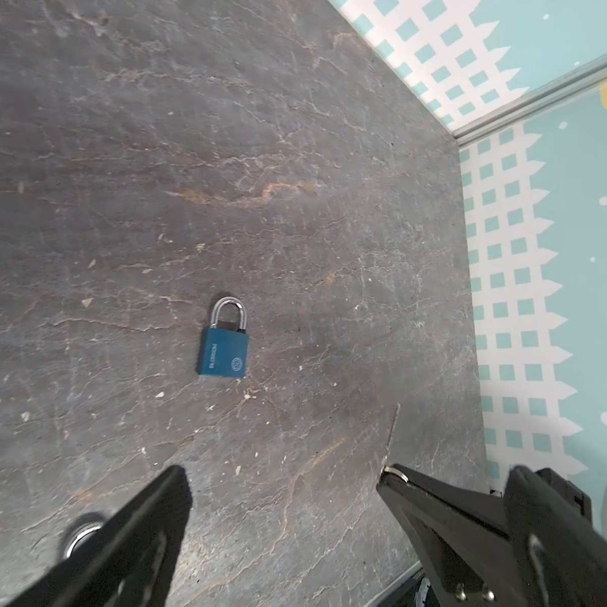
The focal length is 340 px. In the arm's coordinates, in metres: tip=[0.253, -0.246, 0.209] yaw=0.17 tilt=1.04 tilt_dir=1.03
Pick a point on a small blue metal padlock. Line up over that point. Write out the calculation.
Small blue metal padlock: at (222, 361)
Spot straight below the gripper: (113, 431)
Gap right in the picture ≈ 0.064 m
Gap up in the picture ≈ 0.045 m
Picture right, in the arm's axes = (cos(yaw), sin(yaw)) = (cos(0.17), sin(0.17)) = (0.986, 0.169)
Picture up, in the arm's axes = (-sin(yaw), cos(yaw)) = (-0.169, 0.986)
Move = gap right * picture right + gap up * picture up = 0.064 * (0.986, 0.169) + 0.045 * (-0.169, 0.986) = (0.055, 0.055) m
Goal = tip + move = (0.253, -0.246) + (0.055, 0.055) = (0.308, -0.191) m
Distance to move = sqrt(0.055^2 + 0.055^2) = 0.078 m
Already lined up (within 0.02 m)? 0.078 >= 0.02, so no
